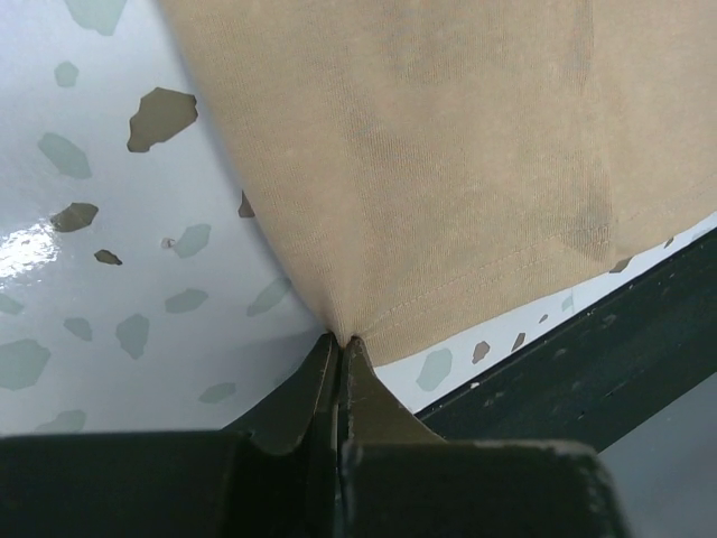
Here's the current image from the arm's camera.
Of pixel <657, 445> and pixel <36, 317>, the more distant from the viewpoint is pixel <657, 445>.
The depth of pixel <696, 419> is 301 millimeters.
Relative to the camera, pixel <239, 100> sits at a depth of 106 millimeters.
From where the picture was taken, pixel <164, 67> is about 99 millimeters away.
Pixel <657, 445> and pixel <239, 100> are 338 millimeters apart.
